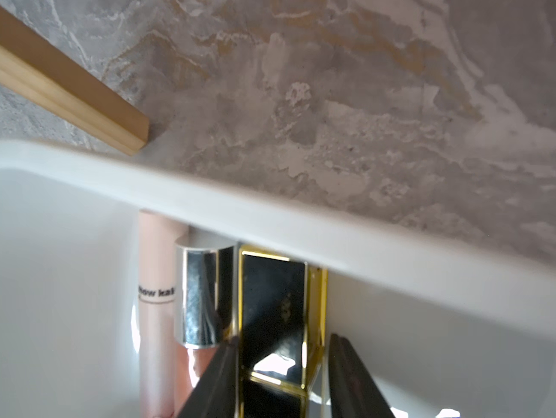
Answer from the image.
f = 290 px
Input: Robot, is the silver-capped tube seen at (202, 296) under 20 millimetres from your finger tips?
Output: Nope
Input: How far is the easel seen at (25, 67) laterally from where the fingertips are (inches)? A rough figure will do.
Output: 3 inches to the left
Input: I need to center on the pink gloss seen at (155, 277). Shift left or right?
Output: Left
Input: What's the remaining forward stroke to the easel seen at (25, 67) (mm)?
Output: 25 millimetres
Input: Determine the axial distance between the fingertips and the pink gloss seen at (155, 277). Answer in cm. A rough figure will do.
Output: 2 centimetres
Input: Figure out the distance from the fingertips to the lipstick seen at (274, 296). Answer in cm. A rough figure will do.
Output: 3 centimetres
